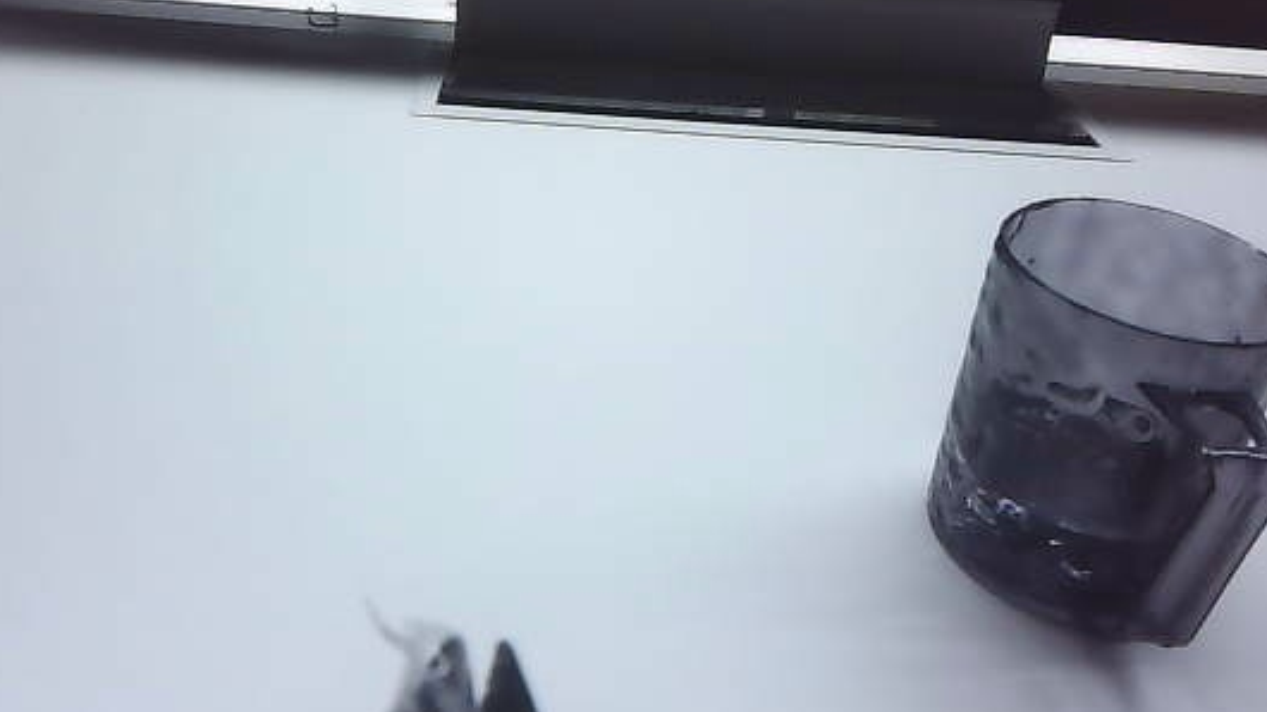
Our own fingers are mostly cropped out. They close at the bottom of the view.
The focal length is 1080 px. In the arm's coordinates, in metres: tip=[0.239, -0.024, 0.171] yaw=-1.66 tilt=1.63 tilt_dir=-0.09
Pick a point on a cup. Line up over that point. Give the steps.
Cup: pixel (1119, 414)
Spot straight below the gripper: below the picture
Gap right in the picture ≈ 0.146 m
Gap up in the picture ≈ 0.158 m
Picture right, in the arm's axes = (cos(yaw), sin(yaw)) = (cos(-1.66), sin(-1.66)) = (-0.089, -0.996)
Picture up, in the arm's axes = (-sin(yaw), cos(yaw)) = (0.996, -0.089)
Move = gap right * picture right + gap up * picture up = 0.146 * (-0.089, -0.996) + 0.158 * (0.996, -0.089) = (0.144, -0.159) m
Target = tip + move = (0.239, -0.024) + (0.144, -0.159) = (0.383, -0.183) m
Length of the move = sqrt(0.144^2 + (-0.159)^2) = 0.215 m
Lined up already (within 0.02 m)? 0.215 >= 0.02, so no
